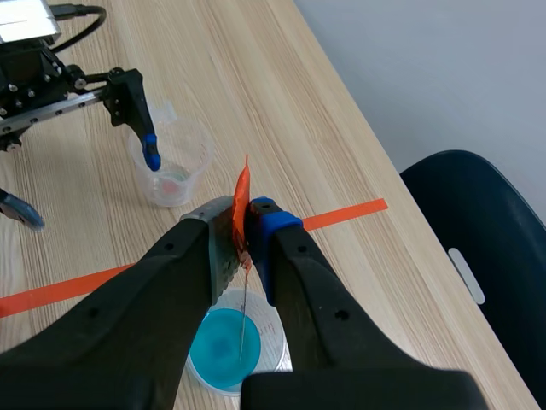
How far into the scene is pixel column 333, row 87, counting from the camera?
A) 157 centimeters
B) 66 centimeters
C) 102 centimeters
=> B)
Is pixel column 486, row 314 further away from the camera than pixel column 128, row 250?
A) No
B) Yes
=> B)
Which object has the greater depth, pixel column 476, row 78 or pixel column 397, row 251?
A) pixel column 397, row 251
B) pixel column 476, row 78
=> B)
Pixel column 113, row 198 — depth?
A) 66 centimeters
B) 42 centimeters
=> B)
